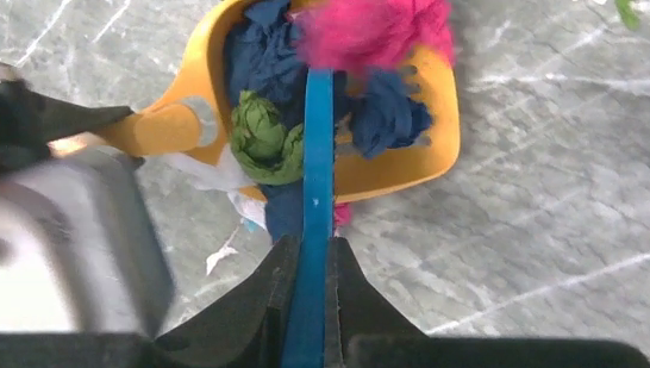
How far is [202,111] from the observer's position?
22.7 cm

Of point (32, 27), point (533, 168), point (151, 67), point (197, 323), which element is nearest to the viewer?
point (197, 323)

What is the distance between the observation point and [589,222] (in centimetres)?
24.9

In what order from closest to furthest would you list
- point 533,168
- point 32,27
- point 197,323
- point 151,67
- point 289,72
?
point 197,323, point 289,72, point 533,168, point 151,67, point 32,27

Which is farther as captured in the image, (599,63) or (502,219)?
(502,219)

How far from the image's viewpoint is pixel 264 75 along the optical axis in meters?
0.217

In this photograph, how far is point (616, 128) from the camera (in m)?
0.232

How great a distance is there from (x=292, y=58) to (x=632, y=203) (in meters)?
0.171

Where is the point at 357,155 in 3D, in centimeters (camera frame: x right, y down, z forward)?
(1.6, -1.4, 24.5)

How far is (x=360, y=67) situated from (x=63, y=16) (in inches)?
8.88

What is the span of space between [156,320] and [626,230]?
0.227 meters

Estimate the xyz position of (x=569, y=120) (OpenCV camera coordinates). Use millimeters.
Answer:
(115, -30, 239)

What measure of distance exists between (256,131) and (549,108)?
13.8cm

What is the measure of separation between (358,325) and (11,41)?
14.29 inches

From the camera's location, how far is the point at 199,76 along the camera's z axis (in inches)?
8.97

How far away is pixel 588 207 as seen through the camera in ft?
0.810

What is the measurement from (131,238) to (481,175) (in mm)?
199

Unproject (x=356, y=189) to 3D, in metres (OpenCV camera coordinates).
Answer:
(0.015, 0.003, 0.248)

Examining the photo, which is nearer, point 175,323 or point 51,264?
point 51,264

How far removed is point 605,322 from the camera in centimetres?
26.0

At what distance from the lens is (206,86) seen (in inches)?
8.98

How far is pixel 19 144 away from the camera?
3.47 inches

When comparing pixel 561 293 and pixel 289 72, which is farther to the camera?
pixel 561 293
